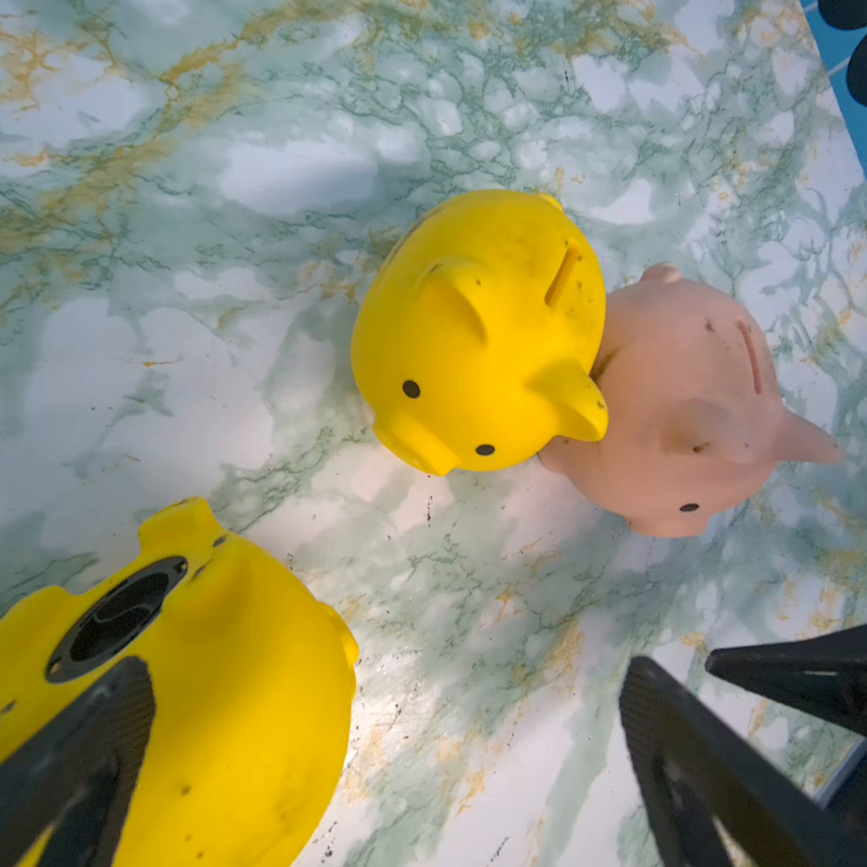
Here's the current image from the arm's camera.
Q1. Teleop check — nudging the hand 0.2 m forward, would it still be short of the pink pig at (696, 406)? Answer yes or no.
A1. no

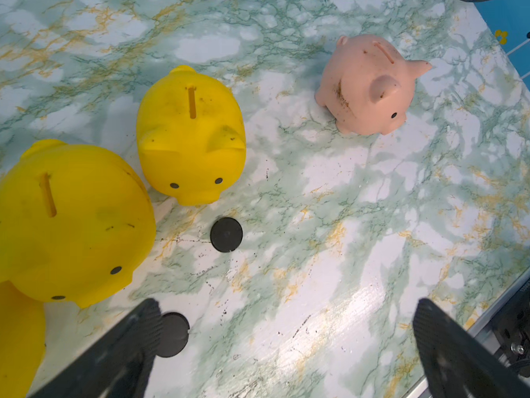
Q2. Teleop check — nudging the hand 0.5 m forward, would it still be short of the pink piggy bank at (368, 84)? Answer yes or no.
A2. no

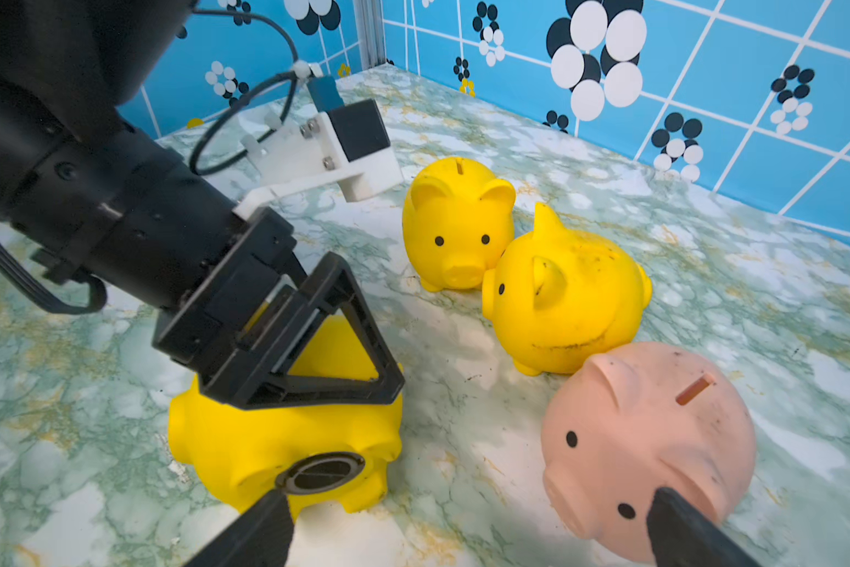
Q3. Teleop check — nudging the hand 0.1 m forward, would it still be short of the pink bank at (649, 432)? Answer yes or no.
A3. no

